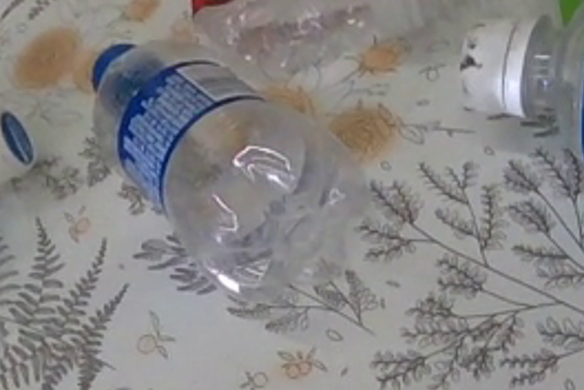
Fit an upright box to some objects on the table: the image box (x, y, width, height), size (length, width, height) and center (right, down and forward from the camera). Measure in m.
1. clear bottle with blue label: [93, 42, 274, 255], [0.127, 0.058, 0.066], [-0.030, -0.011, 0.323] m

